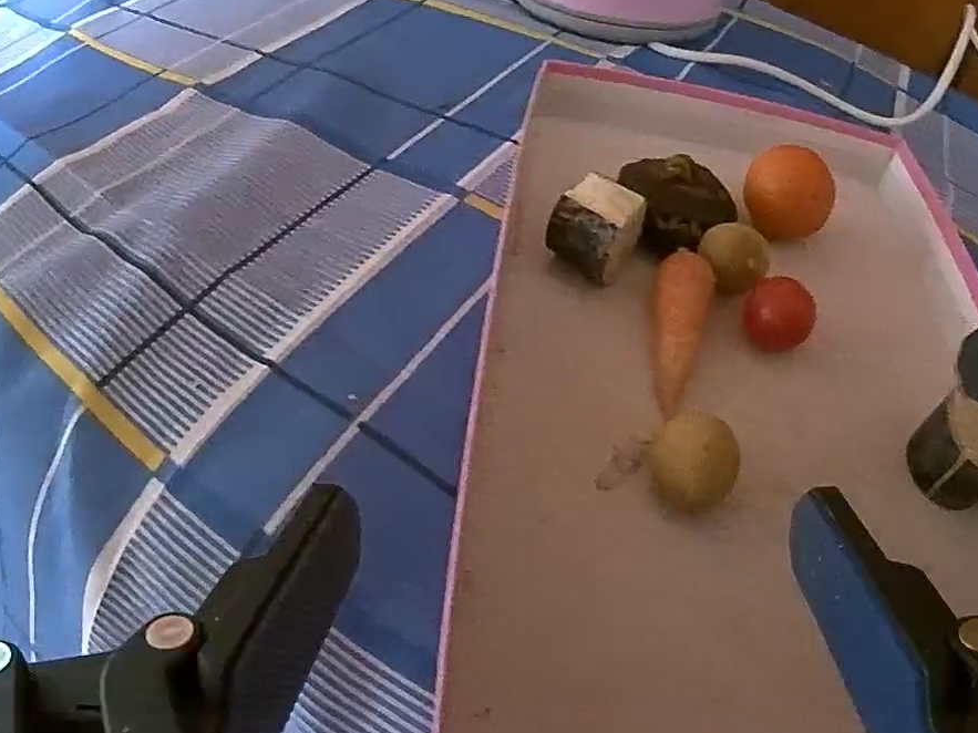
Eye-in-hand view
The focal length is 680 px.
Assuming x increases rightward, does the kiwi @ [691, 457] have a larger x-coordinate than the image's centre pixel?
Yes

To move the carrot @ [686, 278] farther from the frame's centre, would a right or left pan of the camera help?
Left

